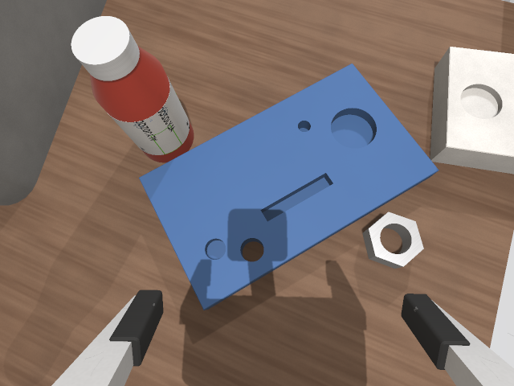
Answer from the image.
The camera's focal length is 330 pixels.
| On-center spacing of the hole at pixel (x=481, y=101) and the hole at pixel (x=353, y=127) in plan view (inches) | 3.5 |
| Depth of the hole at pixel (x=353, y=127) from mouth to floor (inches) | 0.4 |
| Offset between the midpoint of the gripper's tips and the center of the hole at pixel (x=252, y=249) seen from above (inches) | 1.5 |
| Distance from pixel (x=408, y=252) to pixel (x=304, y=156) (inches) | 3.7 |
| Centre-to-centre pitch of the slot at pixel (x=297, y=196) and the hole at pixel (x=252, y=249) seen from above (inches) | 1.9 |
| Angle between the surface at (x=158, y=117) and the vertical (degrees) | 0 |
